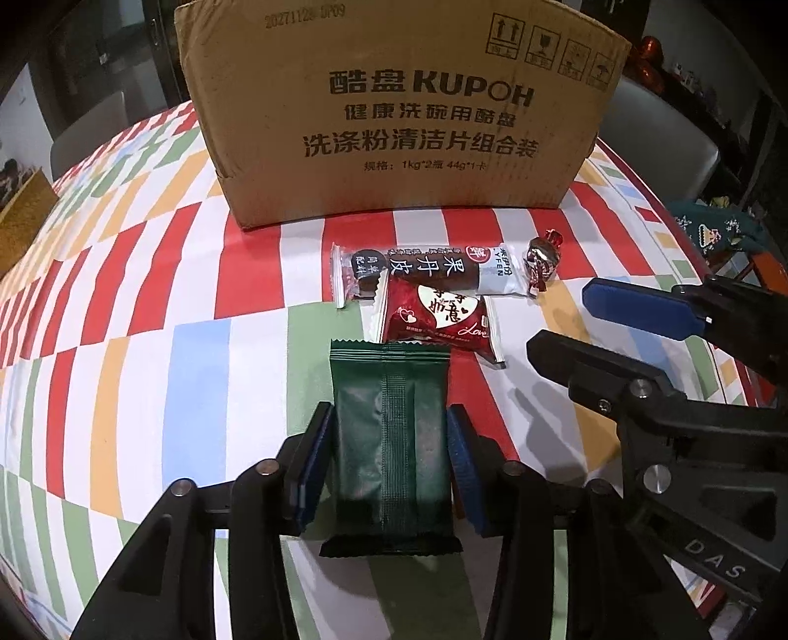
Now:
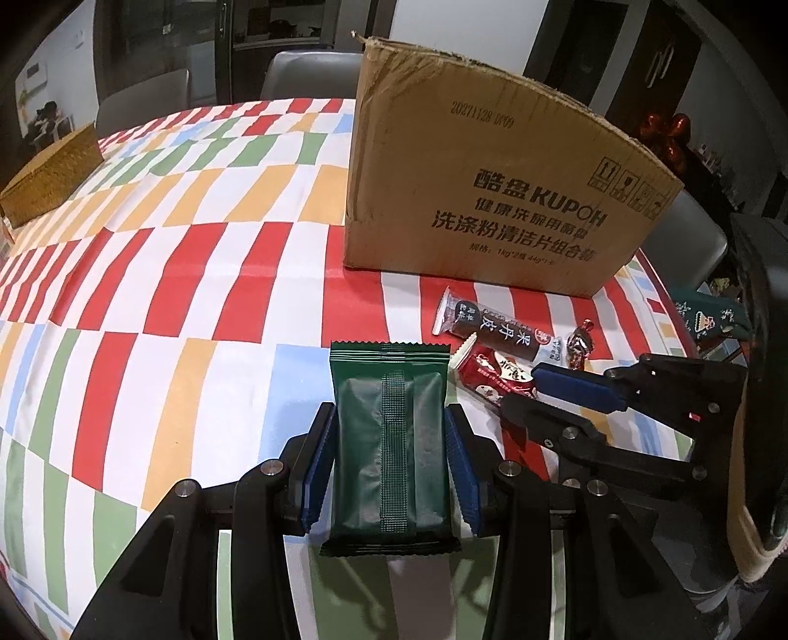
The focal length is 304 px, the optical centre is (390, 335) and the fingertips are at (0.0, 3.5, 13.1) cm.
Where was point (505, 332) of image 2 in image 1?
[426, 266]
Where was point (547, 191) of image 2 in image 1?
[432, 73]
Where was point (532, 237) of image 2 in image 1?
[439, 137]
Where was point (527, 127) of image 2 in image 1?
[364, 5]
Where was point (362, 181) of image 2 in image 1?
[214, 136]
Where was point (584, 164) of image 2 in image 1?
[467, 26]
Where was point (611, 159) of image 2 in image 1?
[506, 14]
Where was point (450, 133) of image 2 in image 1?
[275, 50]
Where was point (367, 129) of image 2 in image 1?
[196, 84]
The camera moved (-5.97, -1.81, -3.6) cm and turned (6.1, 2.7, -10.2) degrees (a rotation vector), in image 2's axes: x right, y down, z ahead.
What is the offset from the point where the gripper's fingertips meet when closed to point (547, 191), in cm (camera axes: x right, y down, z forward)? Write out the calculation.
In image 1: (432, 73)
Lens distortion: too large to triangulate
Depth ≈ 14.9 cm
Right of the camera ≈ 9.4 cm
Down from the camera ≈ -8.6 cm
Offset = (right, down, depth) − fingertips = (9.4, -8.6, 14.9) − (0.0, 3.5, 13.1) = (9.4, -12.1, 1.8) cm
Would the fingertips close on that exact spot? no
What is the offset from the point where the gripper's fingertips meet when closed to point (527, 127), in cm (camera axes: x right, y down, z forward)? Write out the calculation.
In image 1: (364, 5)
Lens distortion: too large to triangulate
Depth ≈ 11.5 cm
Right of the camera ≈ 6.9 cm
Down from the camera ≈ -10.5 cm
Offset = (right, down, depth) − fingertips = (6.9, -10.5, 11.5) − (0.0, 3.5, 13.1) = (6.9, -14.0, -1.6) cm
Would the fingertips close on that exact spot? no
